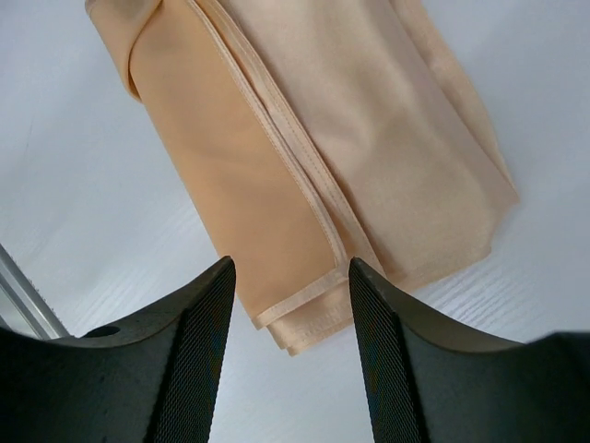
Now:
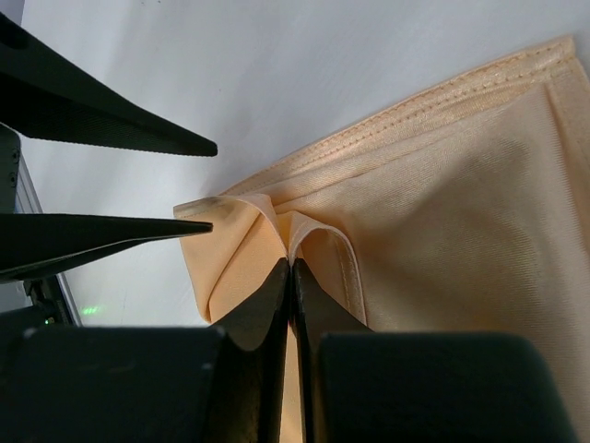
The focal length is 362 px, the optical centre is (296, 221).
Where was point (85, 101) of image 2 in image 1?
moved
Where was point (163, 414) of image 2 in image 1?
on the gripper
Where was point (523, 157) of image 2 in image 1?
out of view
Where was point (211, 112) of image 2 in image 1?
out of view
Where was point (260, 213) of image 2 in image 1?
out of view
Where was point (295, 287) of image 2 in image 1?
on the gripper
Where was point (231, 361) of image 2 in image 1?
on the gripper
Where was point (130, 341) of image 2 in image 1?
on the gripper
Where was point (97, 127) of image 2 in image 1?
moved
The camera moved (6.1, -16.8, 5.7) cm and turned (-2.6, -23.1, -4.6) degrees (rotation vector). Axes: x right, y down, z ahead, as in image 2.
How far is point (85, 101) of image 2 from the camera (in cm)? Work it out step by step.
In image 1: it moved, so can't triangulate
Depth ≈ 11.3 cm
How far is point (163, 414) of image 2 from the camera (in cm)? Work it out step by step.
In image 1: it moves with the camera, so can't triangulate
Depth ≈ 3.0 cm
